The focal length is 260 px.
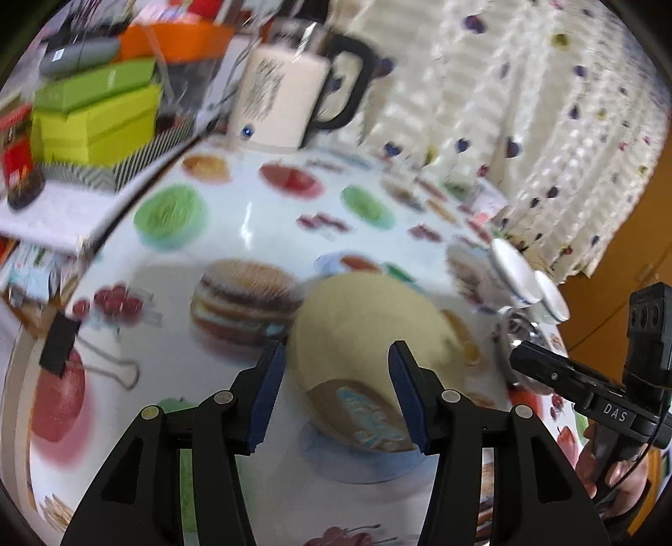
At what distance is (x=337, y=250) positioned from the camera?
284 mm

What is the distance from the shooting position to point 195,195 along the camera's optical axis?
25.5 centimetres

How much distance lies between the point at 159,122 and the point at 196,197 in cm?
20.6

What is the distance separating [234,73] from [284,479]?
700mm

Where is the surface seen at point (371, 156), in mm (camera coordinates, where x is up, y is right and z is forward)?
(299, 89, 562)

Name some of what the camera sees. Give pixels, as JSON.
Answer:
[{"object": "binder clip", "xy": [63, 345]}, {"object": "white bowls", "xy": [515, 269]}, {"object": "curtain", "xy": [525, 105]}]

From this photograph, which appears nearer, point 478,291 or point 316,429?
point 316,429

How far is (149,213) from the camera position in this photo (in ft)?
0.701

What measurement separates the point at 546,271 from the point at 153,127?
116.4 centimetres

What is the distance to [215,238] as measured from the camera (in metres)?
0.229

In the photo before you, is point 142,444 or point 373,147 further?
point 373,147

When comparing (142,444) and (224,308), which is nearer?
(142,444)

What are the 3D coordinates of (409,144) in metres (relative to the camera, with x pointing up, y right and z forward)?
(0.355, 0.194, 0.578)

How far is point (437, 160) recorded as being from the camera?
62.2 centimetres

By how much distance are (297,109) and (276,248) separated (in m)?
0.238

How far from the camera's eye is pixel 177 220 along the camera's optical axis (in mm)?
224

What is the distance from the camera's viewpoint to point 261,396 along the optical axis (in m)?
0.084

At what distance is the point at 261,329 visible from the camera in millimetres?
192
